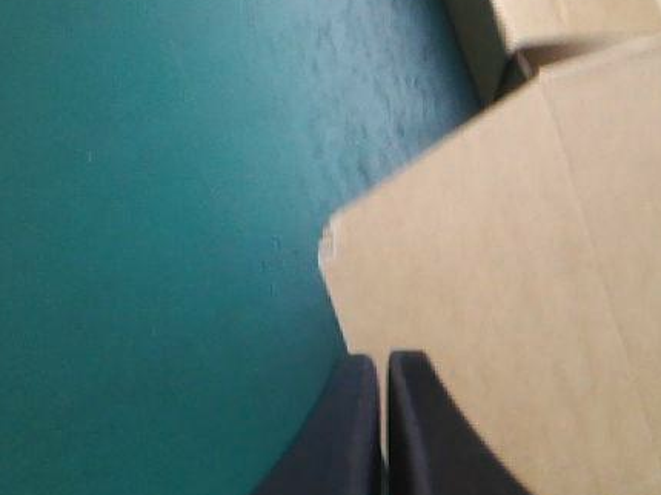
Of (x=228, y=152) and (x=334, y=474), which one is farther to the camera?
(x=228, y=152)

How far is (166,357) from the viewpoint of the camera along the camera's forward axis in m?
0.349

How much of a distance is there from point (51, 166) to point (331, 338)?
0.152 meters

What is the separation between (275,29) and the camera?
1.183 feet

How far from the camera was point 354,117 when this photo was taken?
35.3cm

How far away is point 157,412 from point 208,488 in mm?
40

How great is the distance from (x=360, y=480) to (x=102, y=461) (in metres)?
0.290

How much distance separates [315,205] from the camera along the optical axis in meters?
0.351

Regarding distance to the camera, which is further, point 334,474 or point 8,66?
point 8,66

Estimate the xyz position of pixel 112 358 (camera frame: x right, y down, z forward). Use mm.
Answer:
(-97, 49, 351)

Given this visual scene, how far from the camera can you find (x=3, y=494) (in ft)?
1.143

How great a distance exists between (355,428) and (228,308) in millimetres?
261

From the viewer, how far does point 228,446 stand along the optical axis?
34.5 cm

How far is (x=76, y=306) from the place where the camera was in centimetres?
35.4

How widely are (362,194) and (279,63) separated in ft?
0.244

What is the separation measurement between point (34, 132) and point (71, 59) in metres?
0.039

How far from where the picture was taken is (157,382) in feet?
1.143

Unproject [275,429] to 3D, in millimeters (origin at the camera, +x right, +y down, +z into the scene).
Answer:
(-24, 81, 344)

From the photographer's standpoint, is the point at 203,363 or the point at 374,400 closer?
the point at 374,400

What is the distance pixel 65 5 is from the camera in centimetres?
36.8

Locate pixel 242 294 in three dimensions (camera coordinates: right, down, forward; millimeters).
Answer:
(-40, 21, 350)
